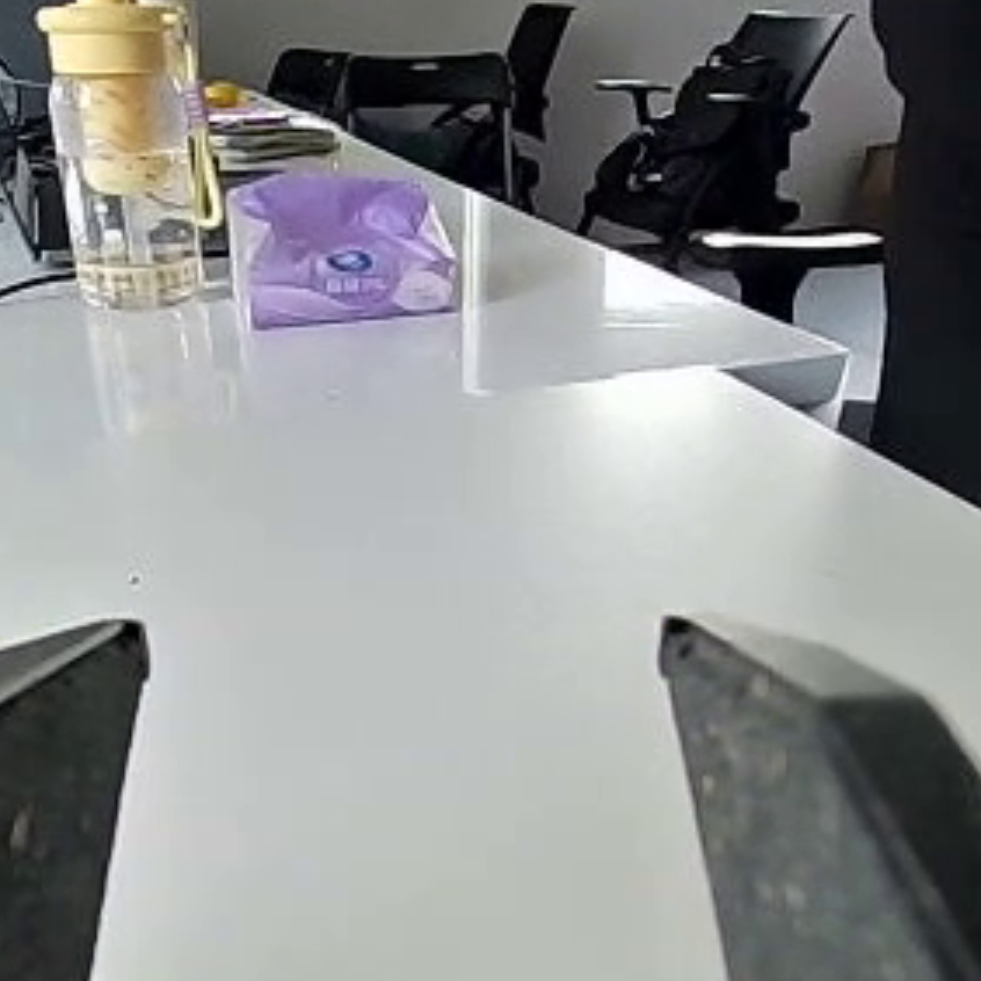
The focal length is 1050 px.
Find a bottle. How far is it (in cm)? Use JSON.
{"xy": [116, 123], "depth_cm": 58.0}
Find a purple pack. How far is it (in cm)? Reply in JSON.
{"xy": [342, 248], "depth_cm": 58.5}
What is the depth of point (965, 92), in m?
0.443
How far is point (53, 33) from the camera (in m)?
0.563
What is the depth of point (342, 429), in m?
0.452
